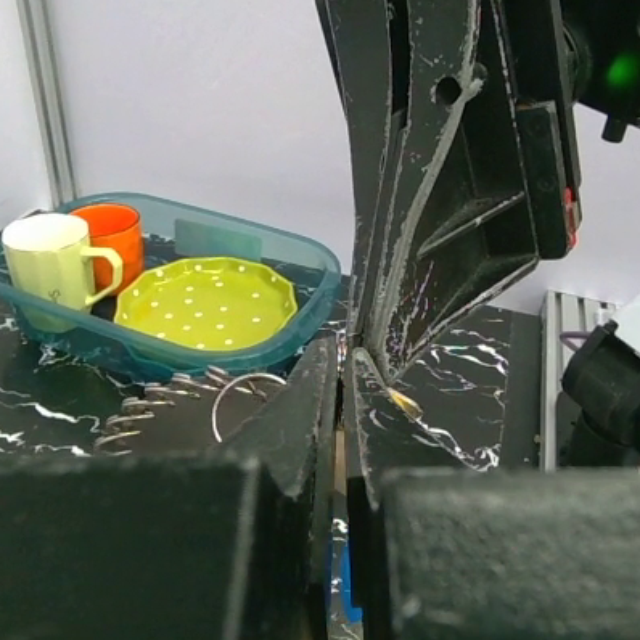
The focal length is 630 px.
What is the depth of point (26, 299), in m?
0.602
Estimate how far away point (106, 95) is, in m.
0.867
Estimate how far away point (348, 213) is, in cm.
86.1
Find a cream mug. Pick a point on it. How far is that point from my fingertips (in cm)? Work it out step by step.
Where the fingertips would meet: pixel (344, 363), depth ≈ 14.9 cm
Cream mug: pixel (49, 251), depth ≈ 61.9 cm
Forward = object depth - fingertip depth = 61.9 - 14.9 = 47.0 cm
Right of the fingertips ≈ -29.9 cm
Down from the fingertips ≈ -5.0 cm
Straight-line distance = √(forward² + right² + down²) = √(47.0² + (-29.9)² + (-5.0)²) = 55.9 cm
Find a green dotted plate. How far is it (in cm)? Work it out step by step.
Position in the image: (209, 304)
Edge pixels: (118, 304), (295, 304)
Apparent size = 295 - 118 = 177 px
True size ≈ 19.3 cm
Depth = focal length · true size / apparent size = 630 · 19.3 / 177 = 68.7 cm
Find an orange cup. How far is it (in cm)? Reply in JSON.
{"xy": [113, 221], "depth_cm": 74.6}
